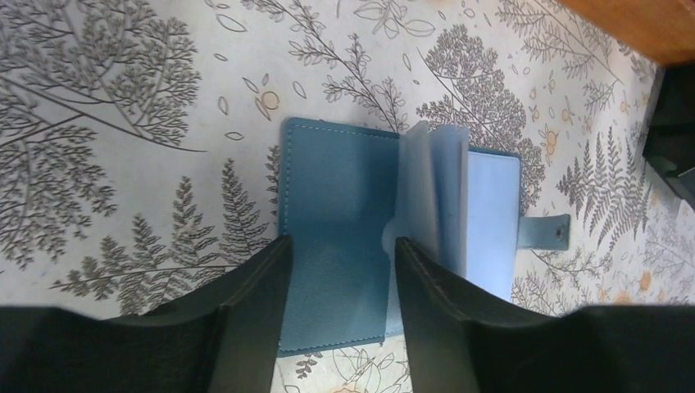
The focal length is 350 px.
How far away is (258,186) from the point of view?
14.6 centimetres

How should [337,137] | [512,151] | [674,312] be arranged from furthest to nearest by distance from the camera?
[512,151] → [337,137] → [674,312]

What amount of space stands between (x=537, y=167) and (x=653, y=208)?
0.642 ft

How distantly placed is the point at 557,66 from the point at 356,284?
21.0cm

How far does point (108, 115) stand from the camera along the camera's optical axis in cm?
11.9

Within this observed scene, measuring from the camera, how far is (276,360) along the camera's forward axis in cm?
15.5

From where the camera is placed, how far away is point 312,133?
0.155m

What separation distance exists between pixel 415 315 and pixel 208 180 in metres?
0.091

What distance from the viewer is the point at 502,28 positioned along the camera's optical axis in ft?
0.701

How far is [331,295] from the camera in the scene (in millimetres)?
165

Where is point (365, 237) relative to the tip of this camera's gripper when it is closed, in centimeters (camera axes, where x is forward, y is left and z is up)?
(2.2, -1.0, 0.0)

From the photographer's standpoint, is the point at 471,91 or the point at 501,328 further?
the point at 471,91

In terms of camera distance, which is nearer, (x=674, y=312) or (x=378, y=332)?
(x=674, y=312)

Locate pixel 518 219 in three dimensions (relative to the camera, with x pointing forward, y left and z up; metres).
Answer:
(0.226, -0.109, -0.012)

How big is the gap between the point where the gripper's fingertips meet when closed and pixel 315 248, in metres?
0.017

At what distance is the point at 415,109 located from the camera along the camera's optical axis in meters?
0.184

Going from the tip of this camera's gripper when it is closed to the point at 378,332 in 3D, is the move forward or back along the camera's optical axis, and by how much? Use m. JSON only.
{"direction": "forward", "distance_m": 0.031}

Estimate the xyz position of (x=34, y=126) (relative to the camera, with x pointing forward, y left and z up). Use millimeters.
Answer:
(109, 99, 23)

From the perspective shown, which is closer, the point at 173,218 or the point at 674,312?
the point at 674,312

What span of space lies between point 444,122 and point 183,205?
0.454ft

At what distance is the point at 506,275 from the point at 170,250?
0.193m

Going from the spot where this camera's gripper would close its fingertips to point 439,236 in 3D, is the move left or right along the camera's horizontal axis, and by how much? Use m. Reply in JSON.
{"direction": "right", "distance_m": 0.037}

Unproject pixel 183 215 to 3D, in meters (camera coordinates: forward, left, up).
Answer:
(0.132, 0.063, -0.006)

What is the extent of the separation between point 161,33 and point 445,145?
4.38 inches

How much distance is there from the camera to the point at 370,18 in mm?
167

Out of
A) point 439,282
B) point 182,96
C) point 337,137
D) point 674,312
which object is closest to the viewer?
point 674,312

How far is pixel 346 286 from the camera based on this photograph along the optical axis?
168 mm
